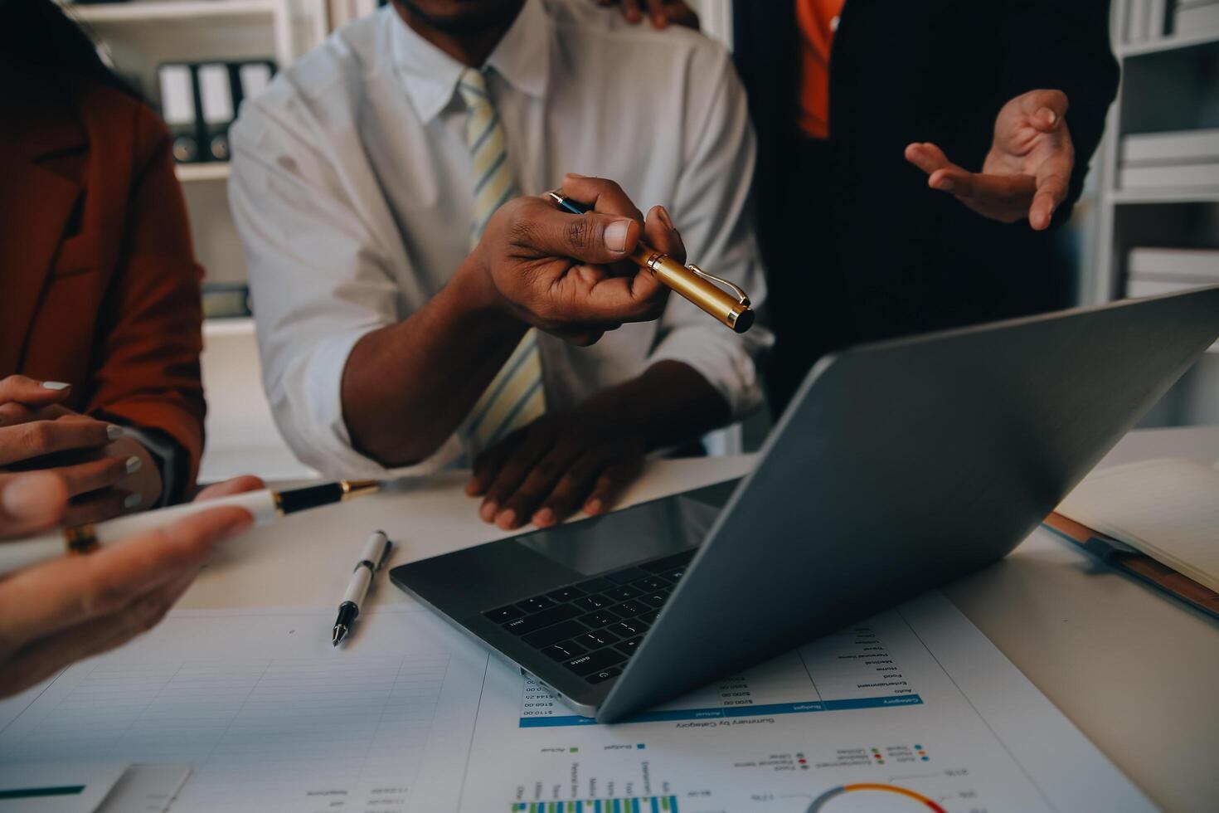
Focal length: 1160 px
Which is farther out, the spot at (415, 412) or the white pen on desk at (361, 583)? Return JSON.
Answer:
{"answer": "spot at (415, 412)"}
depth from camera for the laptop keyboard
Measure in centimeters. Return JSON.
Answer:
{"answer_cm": 77.8}
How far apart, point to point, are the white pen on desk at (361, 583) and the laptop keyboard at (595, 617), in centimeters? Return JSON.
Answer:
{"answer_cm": 18.8}
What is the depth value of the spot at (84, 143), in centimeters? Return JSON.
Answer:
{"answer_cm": 124.5}
